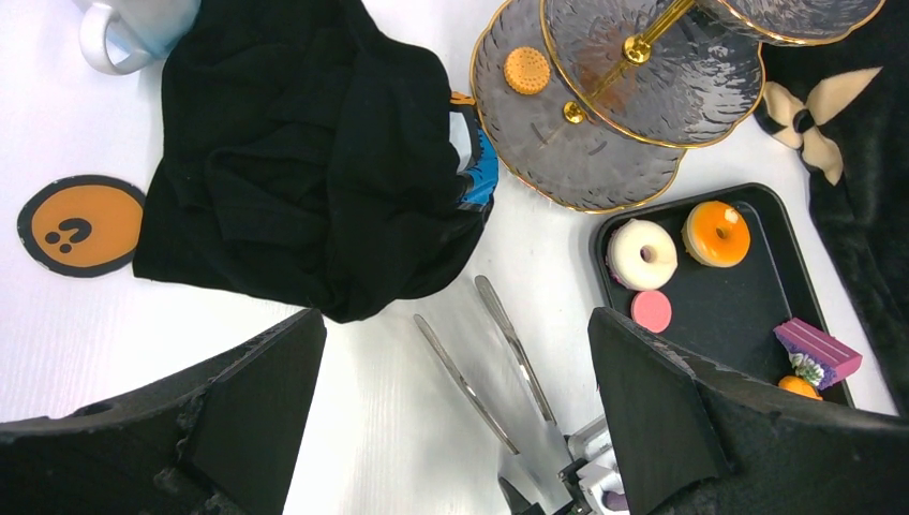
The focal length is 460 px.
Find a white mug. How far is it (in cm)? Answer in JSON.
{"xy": [143, 26], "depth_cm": 34.8}
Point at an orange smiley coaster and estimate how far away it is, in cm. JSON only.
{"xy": [80, 219], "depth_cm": 36.1}
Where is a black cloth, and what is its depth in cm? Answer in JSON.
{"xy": [304, 215], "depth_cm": 35.3}
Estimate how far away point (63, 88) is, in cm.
37.5
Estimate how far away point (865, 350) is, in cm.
52.7
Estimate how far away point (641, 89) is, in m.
0.364
